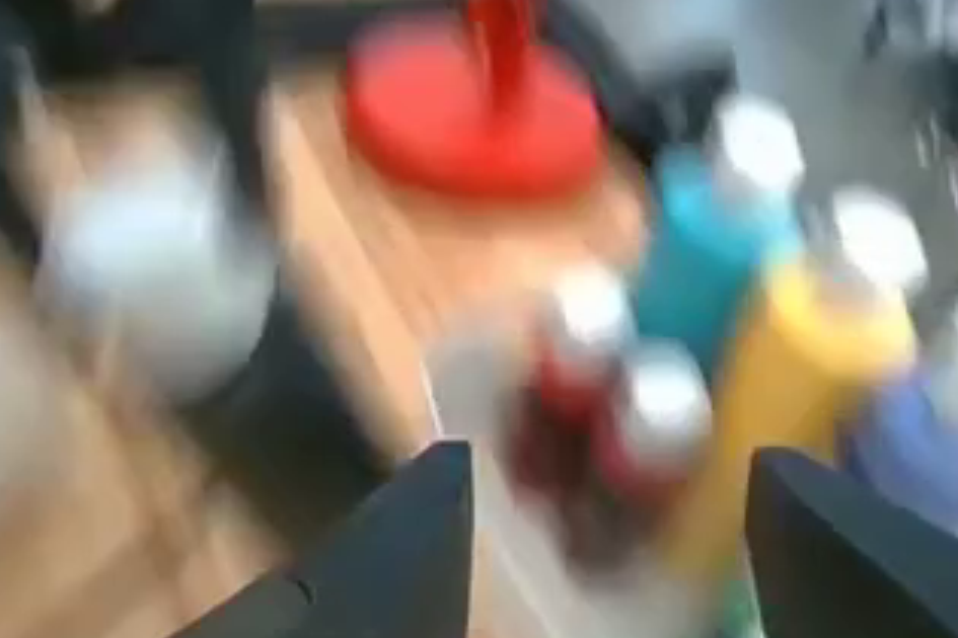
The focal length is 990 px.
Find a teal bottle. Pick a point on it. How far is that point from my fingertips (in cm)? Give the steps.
Where the fingertips would meet: at (628, 522), depth ≈ 10.9 cm
Teal bottle: at (728, 183), depth ≈ 31.4 cm
Ahead = object depth - fingertip depth = 31.4 - 10.9 = 20.5 cm
Right of the fingertips ≈ 5.2 cm
Down from the fingertips ≈ -7.3 cm
Distance = √(ahead² + right² + down²) = √(20.5² + 5.2² + (-7.3)²) = 22.4 cm
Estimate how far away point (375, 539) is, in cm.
8.0
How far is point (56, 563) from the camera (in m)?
0.343
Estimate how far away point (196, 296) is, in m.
0.144
